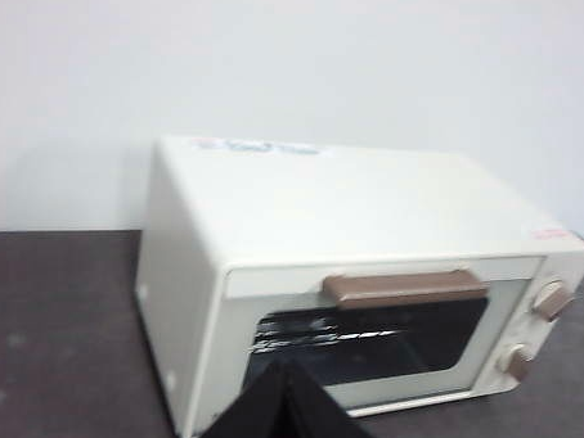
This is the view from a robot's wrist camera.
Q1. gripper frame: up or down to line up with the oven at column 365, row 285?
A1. down

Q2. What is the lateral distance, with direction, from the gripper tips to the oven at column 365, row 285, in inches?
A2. 2.3 to the right

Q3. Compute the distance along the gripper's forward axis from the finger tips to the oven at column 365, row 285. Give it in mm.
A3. 277

